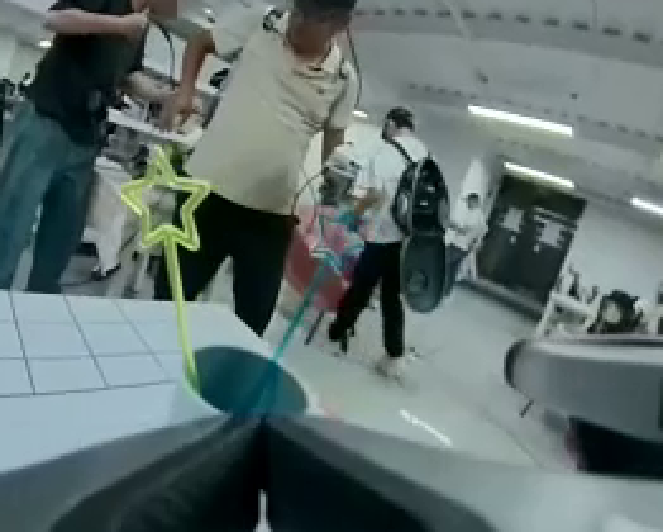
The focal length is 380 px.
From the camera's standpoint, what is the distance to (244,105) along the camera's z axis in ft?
3.633

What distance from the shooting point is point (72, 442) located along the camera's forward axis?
247 mm

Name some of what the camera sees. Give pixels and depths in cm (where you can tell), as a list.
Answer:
- cup (251,386)
- yellow star (165,203): 134.3 cm

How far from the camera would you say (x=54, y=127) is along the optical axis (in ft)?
3.612

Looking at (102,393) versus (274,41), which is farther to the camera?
(274,41)

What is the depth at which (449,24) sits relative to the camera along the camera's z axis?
3.070 metres

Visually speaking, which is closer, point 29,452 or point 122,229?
point 29,452

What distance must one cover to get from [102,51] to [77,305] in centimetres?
118.5

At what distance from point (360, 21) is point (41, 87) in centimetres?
335.8

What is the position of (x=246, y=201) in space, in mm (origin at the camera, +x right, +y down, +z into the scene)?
(-266, -204, 1176)

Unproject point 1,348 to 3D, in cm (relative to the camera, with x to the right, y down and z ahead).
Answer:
(-31.0, 8.9, 28.1)

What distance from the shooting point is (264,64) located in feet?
3.562

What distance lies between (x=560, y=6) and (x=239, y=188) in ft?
9.235

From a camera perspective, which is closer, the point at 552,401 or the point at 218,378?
the point at 552,401

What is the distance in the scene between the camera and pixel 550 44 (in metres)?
2.630

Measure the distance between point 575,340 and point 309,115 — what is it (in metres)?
1.166

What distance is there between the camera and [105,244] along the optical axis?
3.874 ft

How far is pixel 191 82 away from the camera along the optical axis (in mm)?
1131
